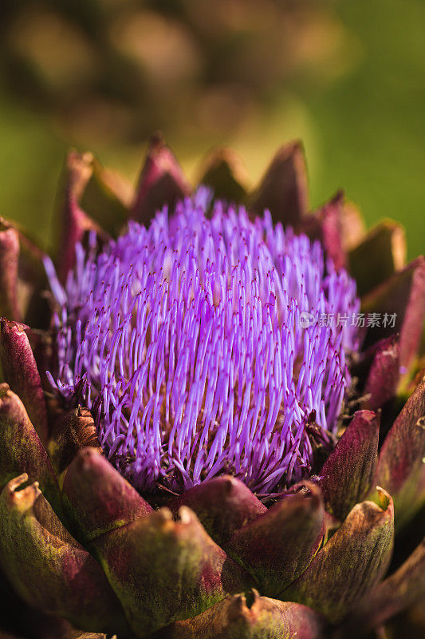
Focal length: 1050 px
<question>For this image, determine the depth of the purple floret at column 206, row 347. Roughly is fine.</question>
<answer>233mm</answer>
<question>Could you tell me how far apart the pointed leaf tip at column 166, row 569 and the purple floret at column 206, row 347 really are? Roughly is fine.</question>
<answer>49mm</answer>
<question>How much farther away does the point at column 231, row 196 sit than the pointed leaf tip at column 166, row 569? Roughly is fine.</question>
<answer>94mm</answer>
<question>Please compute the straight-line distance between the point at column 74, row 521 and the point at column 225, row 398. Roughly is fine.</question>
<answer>42mm</answer>
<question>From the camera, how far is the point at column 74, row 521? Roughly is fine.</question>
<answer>229mm</answer>
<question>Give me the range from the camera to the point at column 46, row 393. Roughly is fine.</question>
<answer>245mm</answer>
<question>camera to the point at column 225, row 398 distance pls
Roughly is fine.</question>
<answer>231mm</answer>
